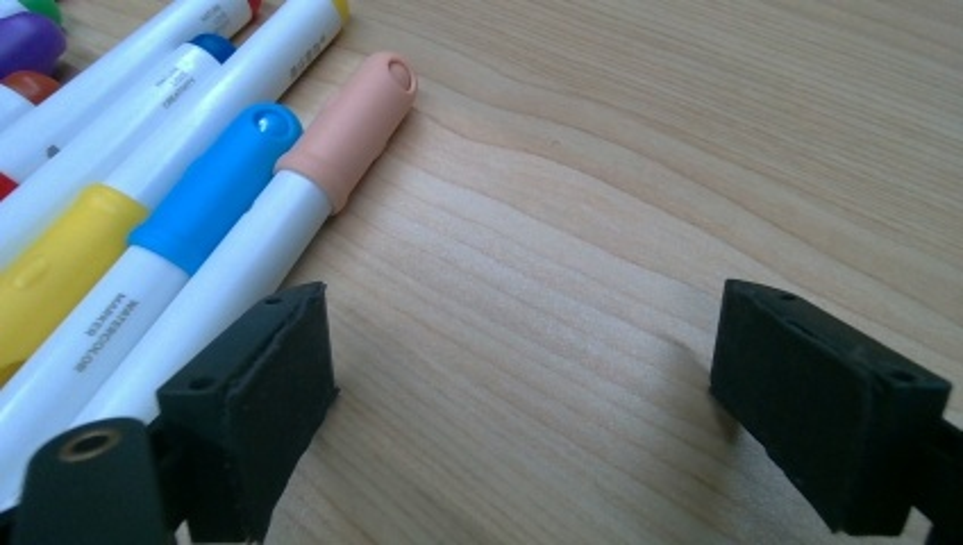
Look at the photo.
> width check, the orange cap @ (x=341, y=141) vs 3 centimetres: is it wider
no
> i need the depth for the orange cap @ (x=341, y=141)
Its depth is about 11.2 centimetres.
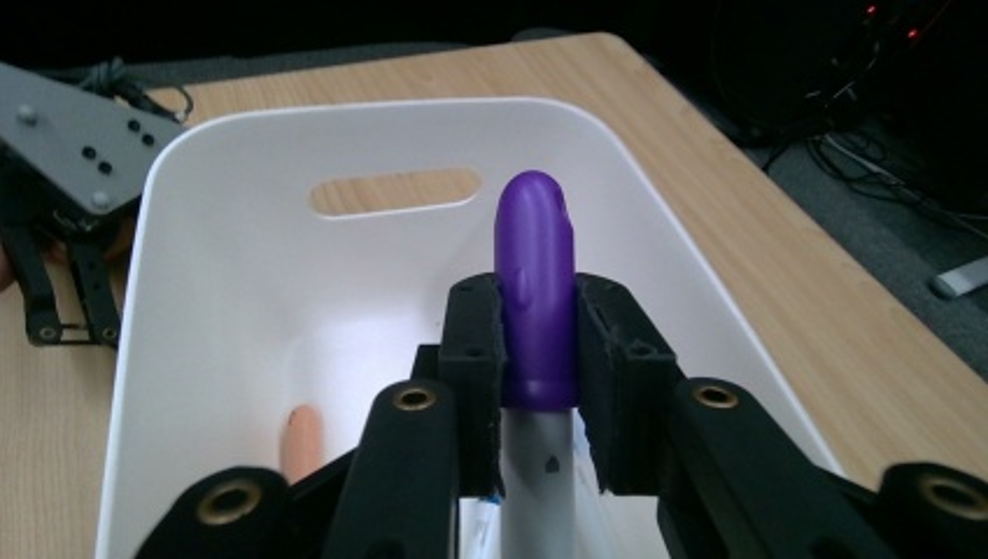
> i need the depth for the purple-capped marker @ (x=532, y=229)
Its depth is about 10.2 centimetres.
